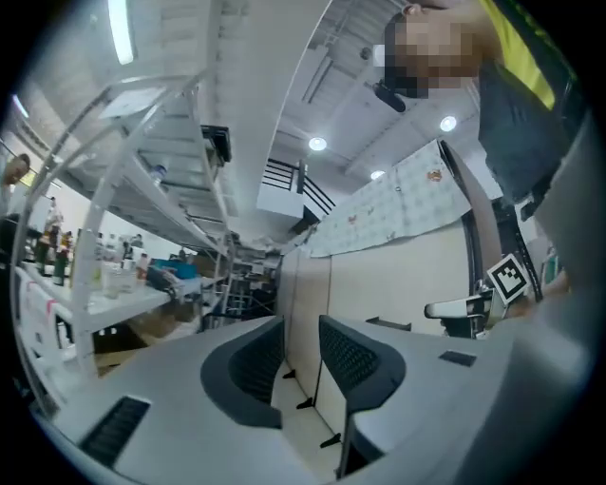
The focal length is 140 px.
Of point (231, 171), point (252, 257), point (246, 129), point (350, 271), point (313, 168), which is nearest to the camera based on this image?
point (350, 271)

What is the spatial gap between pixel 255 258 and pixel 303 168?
277.0 cm

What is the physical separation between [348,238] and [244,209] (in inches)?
111.27

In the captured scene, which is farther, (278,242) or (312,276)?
(278,242)

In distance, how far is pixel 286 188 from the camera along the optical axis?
347.3 centimetres

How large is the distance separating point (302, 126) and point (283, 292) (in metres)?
4.723

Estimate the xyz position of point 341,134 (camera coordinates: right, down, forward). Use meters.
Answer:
(1.246, -3.498, 3.920)

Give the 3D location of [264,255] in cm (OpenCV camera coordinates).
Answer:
(-101.3, 33.9, 369.6)

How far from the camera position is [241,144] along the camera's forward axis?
147.4 cm

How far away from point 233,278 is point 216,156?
2.998 m

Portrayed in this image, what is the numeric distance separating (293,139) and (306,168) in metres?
1.505

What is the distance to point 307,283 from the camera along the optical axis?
1.560 m

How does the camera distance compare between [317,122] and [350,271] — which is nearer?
[350,271]

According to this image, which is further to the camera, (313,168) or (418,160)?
(313,168)

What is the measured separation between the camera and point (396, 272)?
1.985 feet

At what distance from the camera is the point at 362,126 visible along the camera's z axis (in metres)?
3.505

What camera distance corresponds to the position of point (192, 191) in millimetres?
1143

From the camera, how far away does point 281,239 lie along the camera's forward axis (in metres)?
3.958

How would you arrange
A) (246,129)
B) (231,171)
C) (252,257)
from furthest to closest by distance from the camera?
(252,257)
(231,171)
(246,129)

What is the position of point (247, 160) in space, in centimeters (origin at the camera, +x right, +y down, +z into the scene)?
(-76.0, -112.7, 173.4)

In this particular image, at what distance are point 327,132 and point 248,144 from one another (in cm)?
369.8

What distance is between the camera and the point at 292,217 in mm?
3305

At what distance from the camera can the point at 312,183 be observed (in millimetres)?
3651
